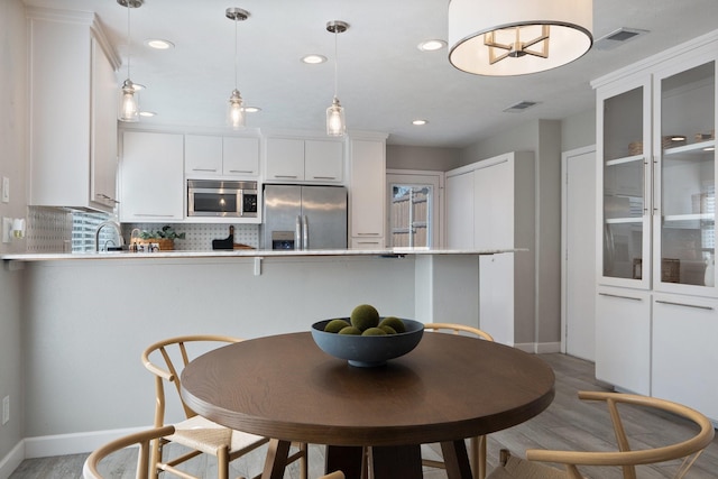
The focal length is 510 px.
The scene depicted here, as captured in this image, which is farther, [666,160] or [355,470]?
[666,160]

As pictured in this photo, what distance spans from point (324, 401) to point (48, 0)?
8.40 ft

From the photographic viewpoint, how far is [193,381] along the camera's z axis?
4.27 feet

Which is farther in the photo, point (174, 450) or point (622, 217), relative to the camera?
point (622, 217)

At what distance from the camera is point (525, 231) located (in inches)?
201

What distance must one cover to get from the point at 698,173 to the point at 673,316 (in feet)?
2.97

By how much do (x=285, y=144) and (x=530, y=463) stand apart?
4.44 meters

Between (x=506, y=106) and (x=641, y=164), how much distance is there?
1391 millimetres

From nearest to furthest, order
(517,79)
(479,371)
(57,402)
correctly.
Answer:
(479,371)
(57,402)
(517,79)

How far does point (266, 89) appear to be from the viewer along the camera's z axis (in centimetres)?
399

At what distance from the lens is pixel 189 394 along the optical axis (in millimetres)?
1215

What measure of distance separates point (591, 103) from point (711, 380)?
253 cm

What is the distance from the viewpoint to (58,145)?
270 cm

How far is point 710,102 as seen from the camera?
3.04 meters

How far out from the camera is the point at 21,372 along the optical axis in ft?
8.52

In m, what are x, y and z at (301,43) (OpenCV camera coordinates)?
(-0.35, -1.19, 3.08)

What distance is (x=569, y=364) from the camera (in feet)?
15.3

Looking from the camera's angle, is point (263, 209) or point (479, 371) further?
point (263, 209)

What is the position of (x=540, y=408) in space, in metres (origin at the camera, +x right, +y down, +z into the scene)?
(0.41, 0.39, 1.17)

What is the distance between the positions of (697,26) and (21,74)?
12.0 feet

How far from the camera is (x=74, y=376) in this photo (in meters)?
2.67

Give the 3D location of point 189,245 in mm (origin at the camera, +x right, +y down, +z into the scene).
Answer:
(-1851, 61, 5539)

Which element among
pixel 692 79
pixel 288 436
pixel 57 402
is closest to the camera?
pixel 288 436
